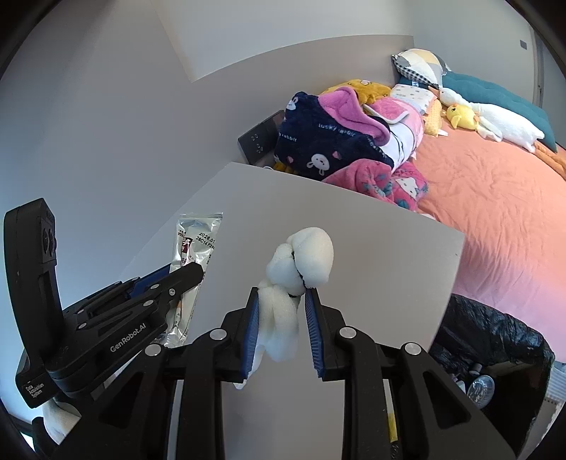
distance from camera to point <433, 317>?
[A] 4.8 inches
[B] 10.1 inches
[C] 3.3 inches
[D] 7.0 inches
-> D
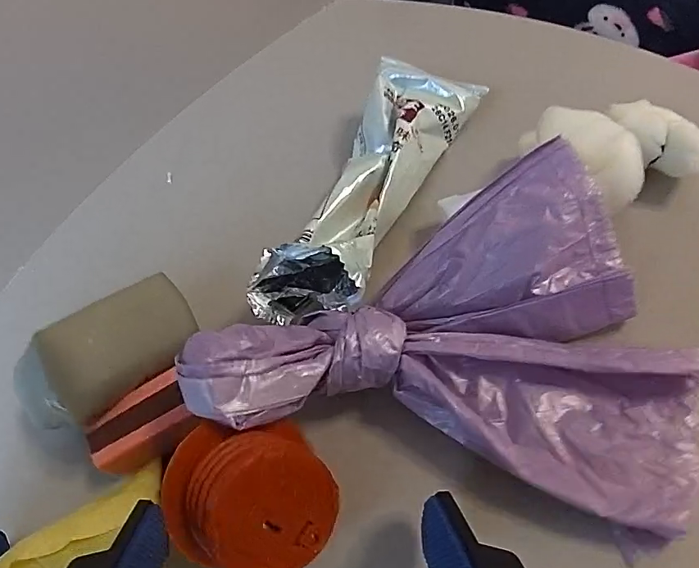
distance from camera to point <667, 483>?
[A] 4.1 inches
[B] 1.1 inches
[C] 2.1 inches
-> A
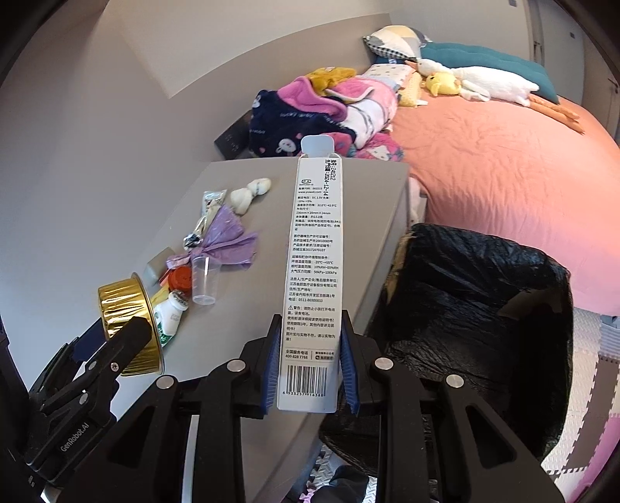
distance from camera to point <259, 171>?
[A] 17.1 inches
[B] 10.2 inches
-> A
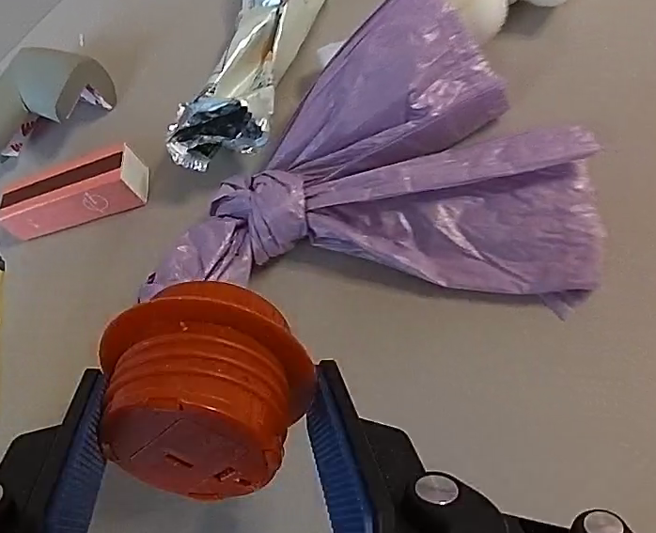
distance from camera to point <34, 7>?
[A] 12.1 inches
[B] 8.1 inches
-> A
